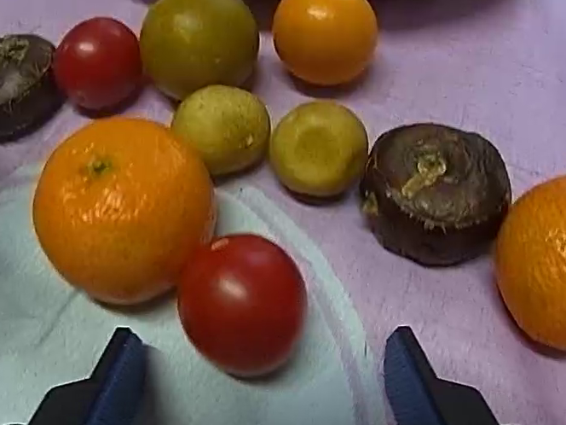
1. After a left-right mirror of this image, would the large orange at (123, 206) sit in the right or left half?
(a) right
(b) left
a
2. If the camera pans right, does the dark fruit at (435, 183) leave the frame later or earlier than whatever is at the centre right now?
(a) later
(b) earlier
a
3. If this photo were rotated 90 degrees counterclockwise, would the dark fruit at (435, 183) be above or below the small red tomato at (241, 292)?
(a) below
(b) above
b
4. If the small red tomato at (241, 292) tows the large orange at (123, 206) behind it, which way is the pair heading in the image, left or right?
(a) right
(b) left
a
